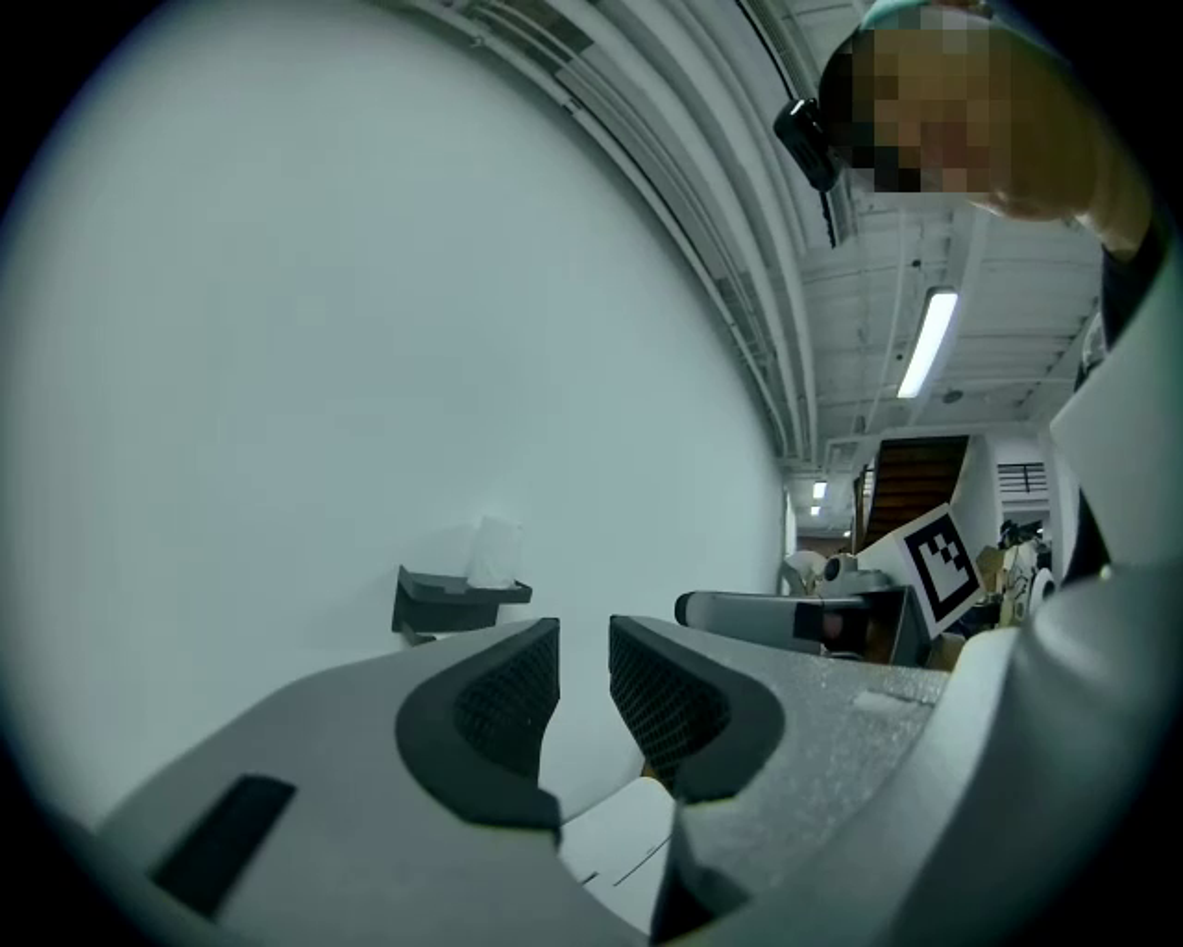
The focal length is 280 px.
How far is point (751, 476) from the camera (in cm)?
211.7
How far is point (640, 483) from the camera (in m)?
0.829
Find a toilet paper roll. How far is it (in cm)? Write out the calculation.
Pixel: (494, 561)
Opposite edges: (472, 549), (519, 559)
Size in pixels = √((519 - 472)² + (559 - 549)²) = 48 px
Real size ≈ 6.9 cm
Depth = focal length × real size / size in pixels = 280 × 6.9 / 48 = 40.2 cm
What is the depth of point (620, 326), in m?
0.795
